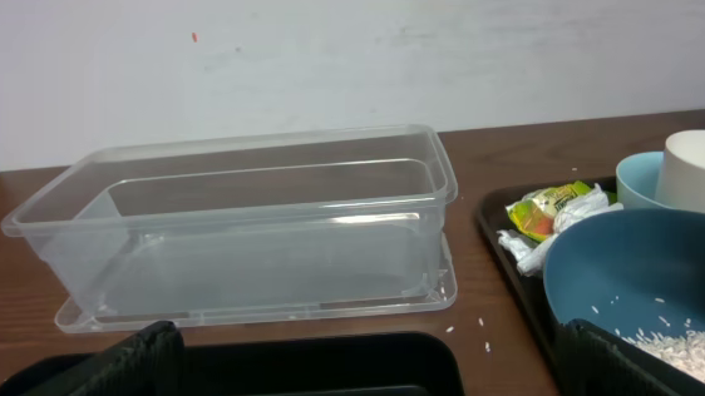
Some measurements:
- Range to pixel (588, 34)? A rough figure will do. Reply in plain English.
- Approximately 22in.
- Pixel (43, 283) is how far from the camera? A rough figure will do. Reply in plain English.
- Roughly 16in from the viewpoint.
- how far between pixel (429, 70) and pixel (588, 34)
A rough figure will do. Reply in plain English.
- Estimated: 9in.
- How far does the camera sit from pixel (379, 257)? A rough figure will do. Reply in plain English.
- About 12in.
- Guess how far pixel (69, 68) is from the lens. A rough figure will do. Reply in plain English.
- I'd say 22in.
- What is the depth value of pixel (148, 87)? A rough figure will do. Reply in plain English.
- About 23in.
